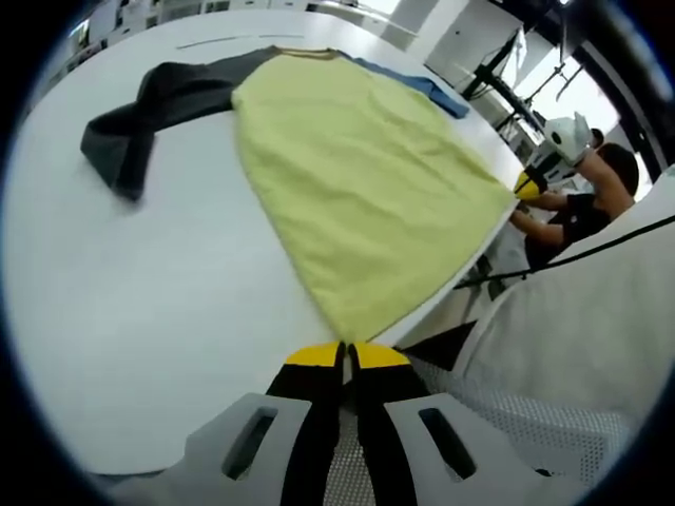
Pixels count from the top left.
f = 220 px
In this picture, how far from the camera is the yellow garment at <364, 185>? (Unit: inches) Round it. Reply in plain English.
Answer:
The picture puts the yellow garment at <364, 185> at a depth of 7 inches.
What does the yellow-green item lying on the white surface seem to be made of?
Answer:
It seems to be made of soft fabric.
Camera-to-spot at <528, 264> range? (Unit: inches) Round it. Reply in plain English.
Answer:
Relative to the camera, the spot at <528, 264> sits at a depth of 24 inches.
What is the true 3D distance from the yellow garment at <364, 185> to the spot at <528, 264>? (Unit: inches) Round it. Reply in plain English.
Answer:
The distance from the yellow garment at <364, 185> to the spot at <528, 264> is 31 inches.
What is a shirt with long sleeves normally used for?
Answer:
It is normally worn to cover the upper body and arms.
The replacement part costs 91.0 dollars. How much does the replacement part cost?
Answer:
The replacement part costs 91.0 dollars.
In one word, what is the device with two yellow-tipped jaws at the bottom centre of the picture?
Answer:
Gripper
